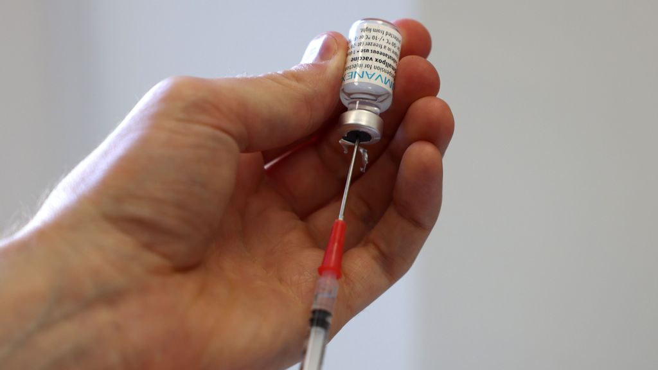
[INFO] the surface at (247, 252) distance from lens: 26.5 cm
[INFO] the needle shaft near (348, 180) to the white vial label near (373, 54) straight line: 3.7 cm
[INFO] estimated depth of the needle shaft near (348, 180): 26.0 cm
